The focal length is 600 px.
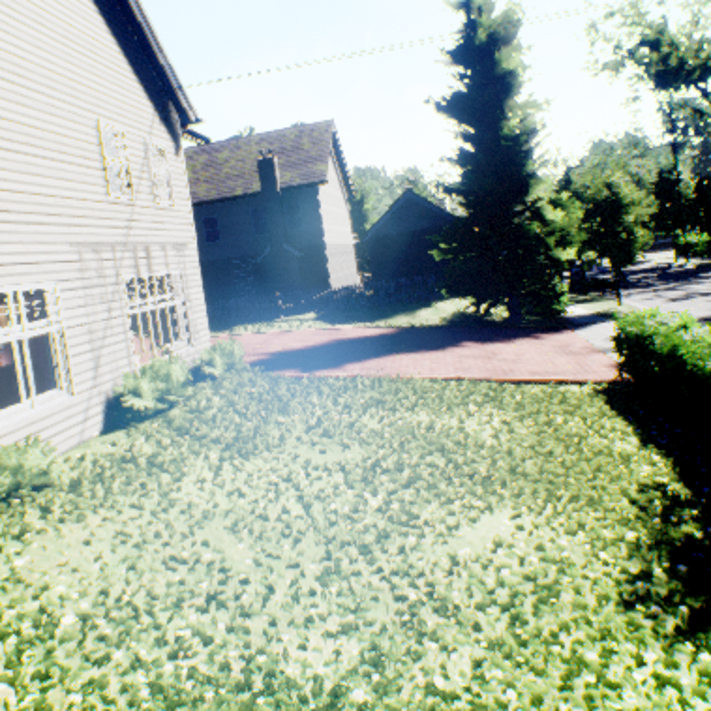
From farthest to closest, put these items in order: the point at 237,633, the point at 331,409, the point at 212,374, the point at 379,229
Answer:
the point at 379,229
the point at 212,374
the point at 331,409
the point at 237,633

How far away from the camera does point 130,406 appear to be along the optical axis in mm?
11450

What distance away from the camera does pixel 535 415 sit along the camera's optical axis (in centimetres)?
1255

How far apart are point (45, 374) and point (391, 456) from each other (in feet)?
29.5

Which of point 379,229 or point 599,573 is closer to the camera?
point 599,573

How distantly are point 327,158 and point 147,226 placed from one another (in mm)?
22358

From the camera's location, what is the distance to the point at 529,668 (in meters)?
5.34

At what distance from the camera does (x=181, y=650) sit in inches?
215

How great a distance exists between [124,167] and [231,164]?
2455 centimetres

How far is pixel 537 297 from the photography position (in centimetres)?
2518

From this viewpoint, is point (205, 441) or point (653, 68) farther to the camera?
point (653, 68)

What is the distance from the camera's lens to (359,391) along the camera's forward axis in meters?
15.0

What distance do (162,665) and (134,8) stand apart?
13084 mm

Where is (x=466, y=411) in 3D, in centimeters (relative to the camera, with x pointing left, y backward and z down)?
(-224, -1282, 110)

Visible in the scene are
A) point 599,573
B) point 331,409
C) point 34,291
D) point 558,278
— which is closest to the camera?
point 599,573

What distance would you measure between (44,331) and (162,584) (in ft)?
17.2

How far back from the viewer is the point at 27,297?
9425 mm

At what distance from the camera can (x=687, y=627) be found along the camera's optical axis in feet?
19.5

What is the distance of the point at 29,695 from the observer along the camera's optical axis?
16.0 ft

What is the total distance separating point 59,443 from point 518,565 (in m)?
7.27

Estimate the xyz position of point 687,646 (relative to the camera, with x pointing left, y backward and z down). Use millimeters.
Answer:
(-2794, -5673, 2428)

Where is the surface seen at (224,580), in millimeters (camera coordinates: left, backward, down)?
(1381, -6418, 2296)

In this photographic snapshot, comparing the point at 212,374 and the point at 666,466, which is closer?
the point at 666,466
